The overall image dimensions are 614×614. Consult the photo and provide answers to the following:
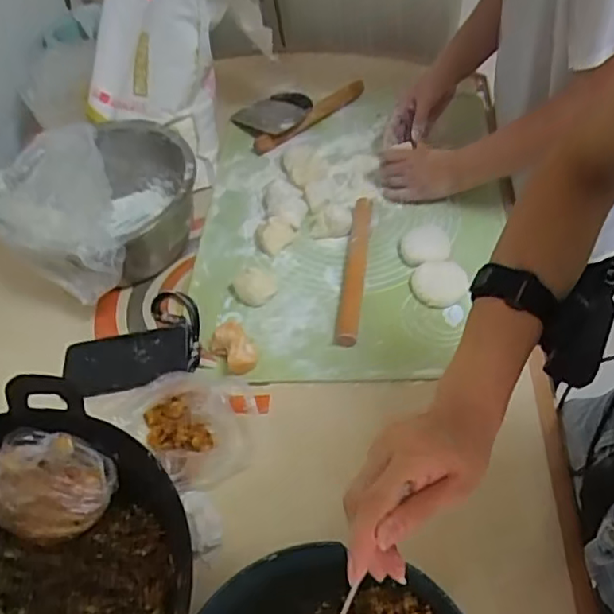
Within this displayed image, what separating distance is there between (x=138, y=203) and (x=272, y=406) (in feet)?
1.487

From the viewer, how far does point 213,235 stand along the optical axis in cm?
92.7

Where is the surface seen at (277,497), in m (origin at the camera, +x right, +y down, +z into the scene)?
(-0.034, 0.223, 0.693)

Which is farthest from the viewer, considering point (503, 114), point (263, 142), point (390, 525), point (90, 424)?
point (263, 142)

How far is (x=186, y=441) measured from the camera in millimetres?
707

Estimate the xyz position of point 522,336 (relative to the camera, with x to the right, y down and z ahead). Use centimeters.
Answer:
(15.3, 2.1, 41.5)

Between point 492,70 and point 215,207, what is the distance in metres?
0.516

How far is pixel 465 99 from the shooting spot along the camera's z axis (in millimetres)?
1046

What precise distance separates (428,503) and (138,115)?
80.1 cm

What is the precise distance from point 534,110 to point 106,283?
0.624 meters

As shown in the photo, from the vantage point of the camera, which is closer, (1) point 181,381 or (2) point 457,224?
(1) point 181,381

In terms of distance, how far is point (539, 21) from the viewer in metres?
0.754

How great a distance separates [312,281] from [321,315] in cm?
6.7

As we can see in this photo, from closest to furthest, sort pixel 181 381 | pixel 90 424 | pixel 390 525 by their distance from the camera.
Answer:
pixel 390 525 < pixel 90 424 < pixel 181 381

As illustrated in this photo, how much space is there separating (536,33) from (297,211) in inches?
15.89

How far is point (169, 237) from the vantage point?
2.855 ft

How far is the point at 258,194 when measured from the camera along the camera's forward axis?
1019mm

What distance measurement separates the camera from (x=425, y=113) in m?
1.017

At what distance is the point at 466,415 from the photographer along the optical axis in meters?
0.400

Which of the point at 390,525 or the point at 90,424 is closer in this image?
the point at 390,525

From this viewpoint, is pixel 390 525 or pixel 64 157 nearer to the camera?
pixel 390 525

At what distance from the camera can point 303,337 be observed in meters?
0.809

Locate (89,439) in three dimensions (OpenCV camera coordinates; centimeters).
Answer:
(-21.3, 13.1, 60.0)
